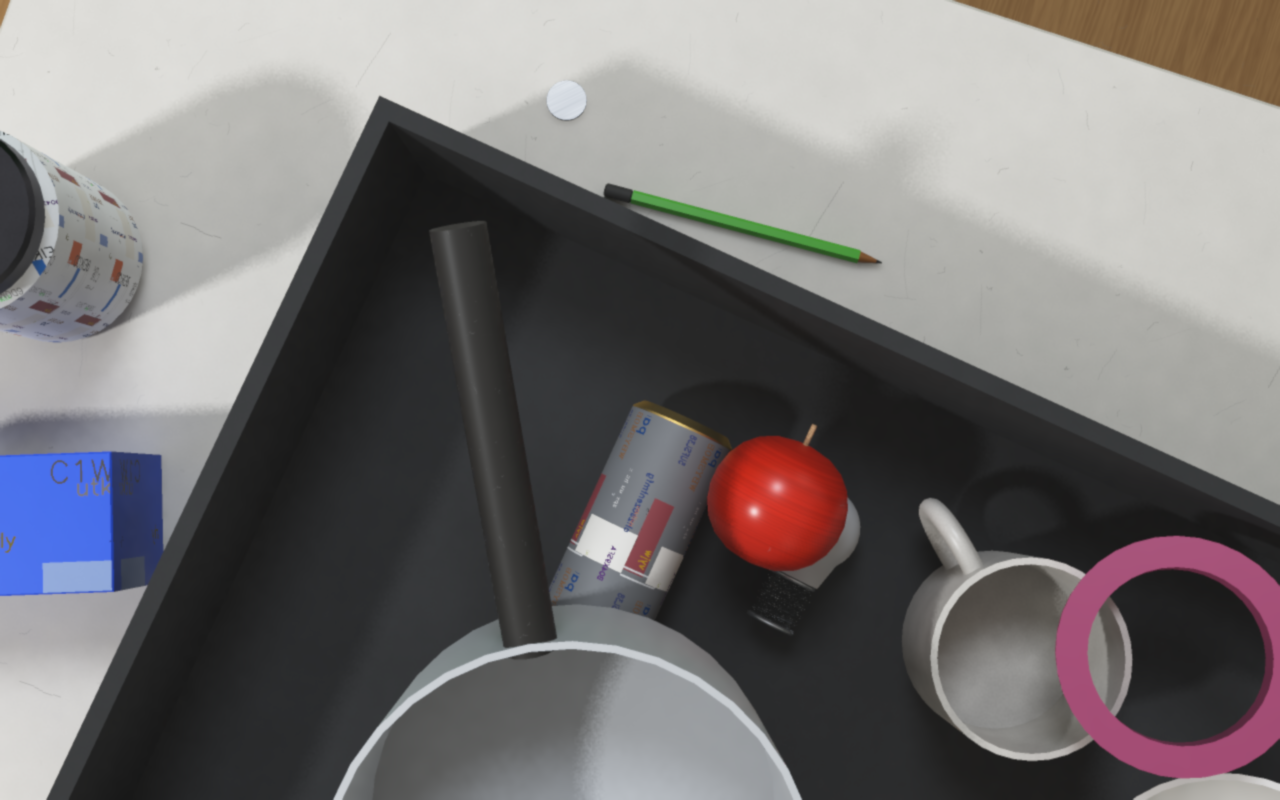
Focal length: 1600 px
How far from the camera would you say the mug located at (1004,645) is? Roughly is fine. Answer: about 80 cm
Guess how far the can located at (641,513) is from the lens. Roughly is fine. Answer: about 75 cm
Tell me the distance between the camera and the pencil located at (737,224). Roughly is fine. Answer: about 81 cm
